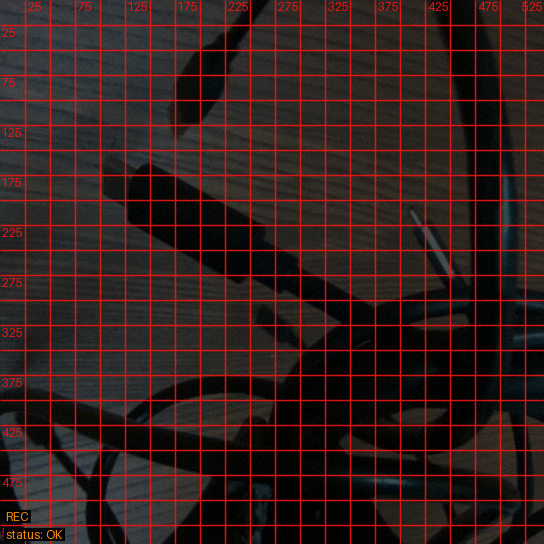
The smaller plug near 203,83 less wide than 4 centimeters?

Yes.

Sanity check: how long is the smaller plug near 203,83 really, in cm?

6

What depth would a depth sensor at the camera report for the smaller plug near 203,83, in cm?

27

